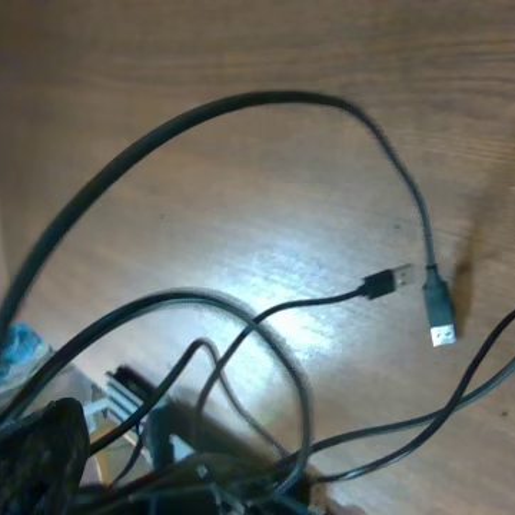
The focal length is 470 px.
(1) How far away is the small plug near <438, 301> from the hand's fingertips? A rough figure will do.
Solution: about 0.19 m
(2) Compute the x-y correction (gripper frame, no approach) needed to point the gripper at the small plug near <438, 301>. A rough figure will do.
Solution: 0.07 m right; 0.06 m down
